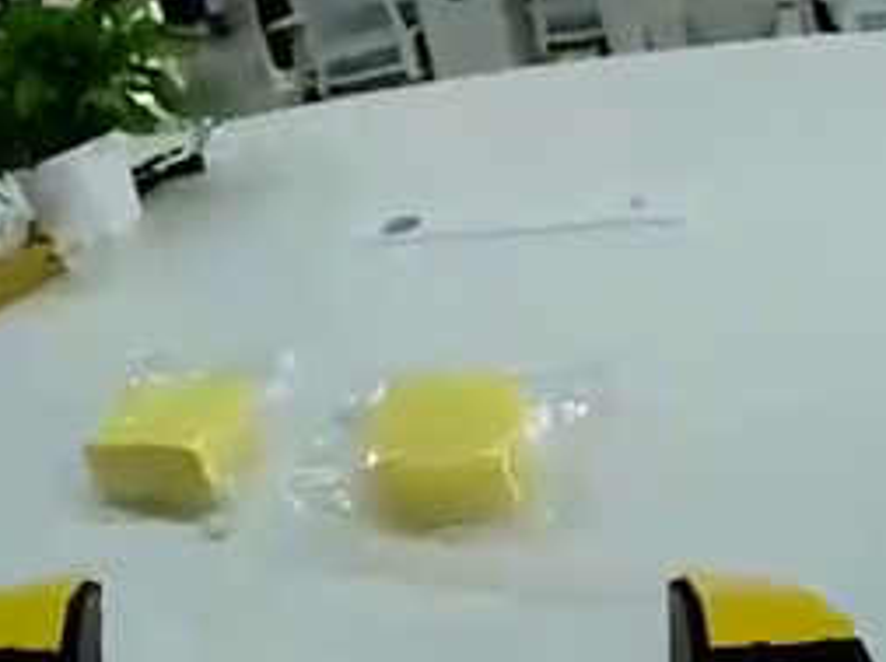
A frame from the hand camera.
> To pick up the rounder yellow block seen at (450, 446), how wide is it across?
That'd be about 7.6 centimeters.
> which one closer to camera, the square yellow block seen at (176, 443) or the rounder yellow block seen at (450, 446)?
The rounder yellow block is closest.
